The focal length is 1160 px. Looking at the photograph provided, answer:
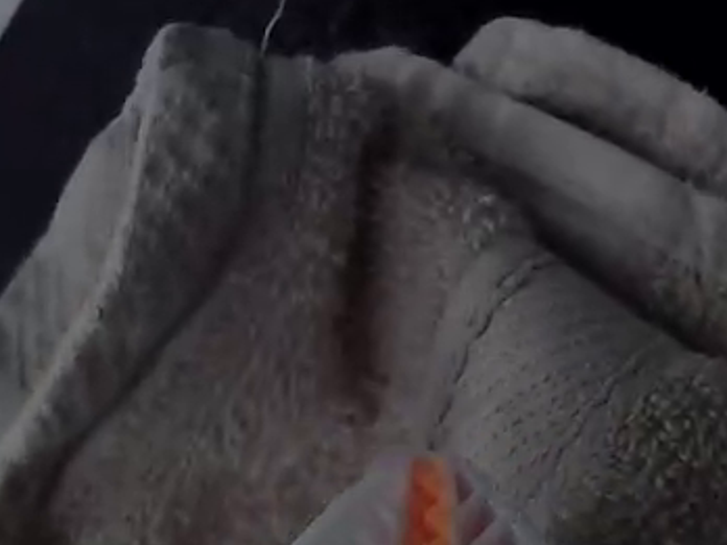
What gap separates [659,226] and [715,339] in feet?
0.057

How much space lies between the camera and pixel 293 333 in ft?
0.543

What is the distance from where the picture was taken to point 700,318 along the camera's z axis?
14.6 cm

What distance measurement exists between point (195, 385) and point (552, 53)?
0.233 feet

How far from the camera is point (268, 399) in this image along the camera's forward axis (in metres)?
0.164

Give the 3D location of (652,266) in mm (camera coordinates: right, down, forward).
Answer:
(39, -1, 152)

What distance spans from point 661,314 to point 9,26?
0.350 meters

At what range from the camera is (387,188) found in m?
0.169

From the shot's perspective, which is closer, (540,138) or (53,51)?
(540,138)

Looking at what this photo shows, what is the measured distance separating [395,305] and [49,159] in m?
0.223

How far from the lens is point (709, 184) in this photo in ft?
0.496

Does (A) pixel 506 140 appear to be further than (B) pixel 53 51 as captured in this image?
No

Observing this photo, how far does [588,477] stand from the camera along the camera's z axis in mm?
133

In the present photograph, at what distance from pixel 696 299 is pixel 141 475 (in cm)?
8.2

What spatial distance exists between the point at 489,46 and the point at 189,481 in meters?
0.079

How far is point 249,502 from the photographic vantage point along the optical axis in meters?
0.162

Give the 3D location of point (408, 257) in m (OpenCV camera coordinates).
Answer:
(0.006, -0.002, 0.164)

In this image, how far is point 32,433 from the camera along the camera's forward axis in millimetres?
158

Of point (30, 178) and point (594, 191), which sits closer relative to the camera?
point (594, 191)

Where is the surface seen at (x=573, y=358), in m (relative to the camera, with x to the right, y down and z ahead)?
(0.025, 0.010, 0.139)

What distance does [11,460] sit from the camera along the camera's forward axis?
15.8cm
